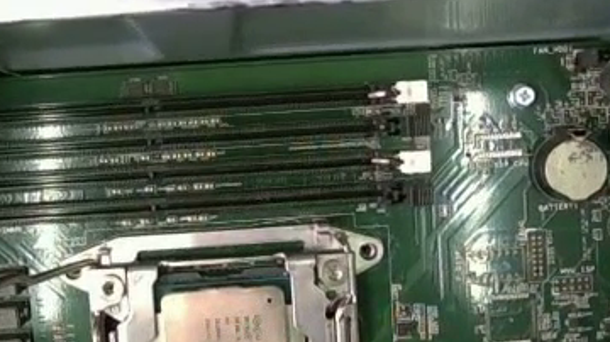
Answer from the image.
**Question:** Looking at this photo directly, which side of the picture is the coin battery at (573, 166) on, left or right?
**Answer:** Right

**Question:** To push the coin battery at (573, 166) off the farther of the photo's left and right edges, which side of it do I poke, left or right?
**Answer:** Right

